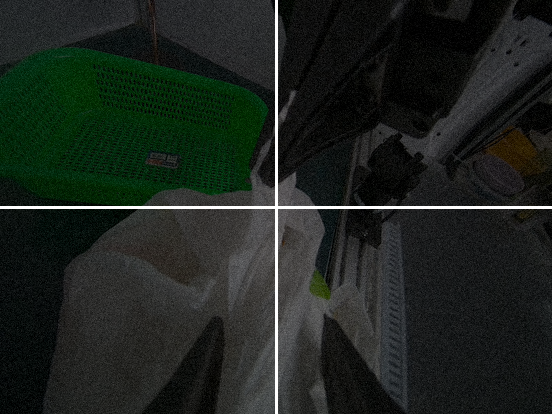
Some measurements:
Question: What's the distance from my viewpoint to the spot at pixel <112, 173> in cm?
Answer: 36.6

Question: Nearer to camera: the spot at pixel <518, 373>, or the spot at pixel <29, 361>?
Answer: spot at pixel <29, 361>

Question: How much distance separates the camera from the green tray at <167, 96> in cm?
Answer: 42.9

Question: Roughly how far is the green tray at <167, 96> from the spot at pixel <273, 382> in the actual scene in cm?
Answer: 47.1

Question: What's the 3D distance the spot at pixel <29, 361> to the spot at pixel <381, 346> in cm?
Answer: 42.0

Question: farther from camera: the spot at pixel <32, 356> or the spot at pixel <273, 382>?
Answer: spot at pixel <32, 356>

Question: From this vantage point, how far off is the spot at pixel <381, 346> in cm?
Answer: 34.7

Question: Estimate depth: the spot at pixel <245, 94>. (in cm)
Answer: 43.8

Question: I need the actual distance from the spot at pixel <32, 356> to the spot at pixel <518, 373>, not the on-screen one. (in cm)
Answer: 67.0

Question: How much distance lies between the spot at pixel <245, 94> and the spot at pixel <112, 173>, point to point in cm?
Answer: 26.3

